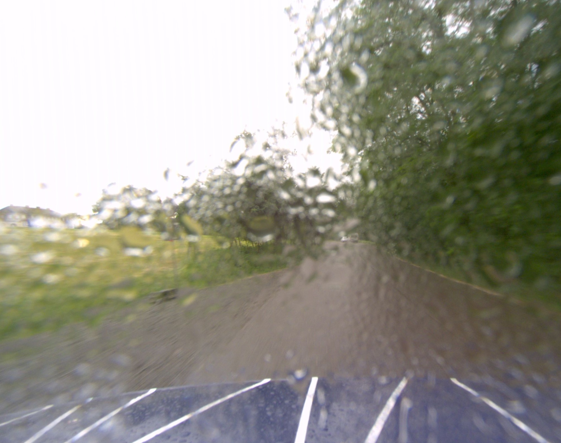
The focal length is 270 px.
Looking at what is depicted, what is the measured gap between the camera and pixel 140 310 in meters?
7.55

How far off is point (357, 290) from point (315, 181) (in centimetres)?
2173

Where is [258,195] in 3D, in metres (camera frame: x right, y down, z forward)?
(-1.38, -1.83, 20.21)

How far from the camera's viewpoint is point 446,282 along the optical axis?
892 cm

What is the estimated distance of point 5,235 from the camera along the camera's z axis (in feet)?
104

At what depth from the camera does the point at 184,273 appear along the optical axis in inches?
483

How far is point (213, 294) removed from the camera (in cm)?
894

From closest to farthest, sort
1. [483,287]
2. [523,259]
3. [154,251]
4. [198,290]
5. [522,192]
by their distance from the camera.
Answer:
[523,259] < [522,192] < [483,287] < [198,290] < [154,251]

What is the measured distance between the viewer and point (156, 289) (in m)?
9.91

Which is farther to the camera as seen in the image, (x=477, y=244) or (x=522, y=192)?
(x=477, y=244)

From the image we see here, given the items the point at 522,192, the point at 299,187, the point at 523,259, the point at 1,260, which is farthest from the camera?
the point at 299,187

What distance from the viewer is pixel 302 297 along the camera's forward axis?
7564mm

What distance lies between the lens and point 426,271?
11705 mm

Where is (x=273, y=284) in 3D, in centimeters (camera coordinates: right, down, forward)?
(-18, 242, 1034)

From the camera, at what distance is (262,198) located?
20.0 meters

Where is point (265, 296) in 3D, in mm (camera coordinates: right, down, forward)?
(-396, 2281, 8166)

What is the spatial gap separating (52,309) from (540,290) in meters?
12.0

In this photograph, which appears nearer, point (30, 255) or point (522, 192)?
point (522, 192)

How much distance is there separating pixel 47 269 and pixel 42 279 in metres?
2.58

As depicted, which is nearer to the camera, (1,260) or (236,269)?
(236,269)

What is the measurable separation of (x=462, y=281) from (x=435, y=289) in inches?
47.3

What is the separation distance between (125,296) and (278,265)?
9.48 m

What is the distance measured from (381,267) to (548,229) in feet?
33.5
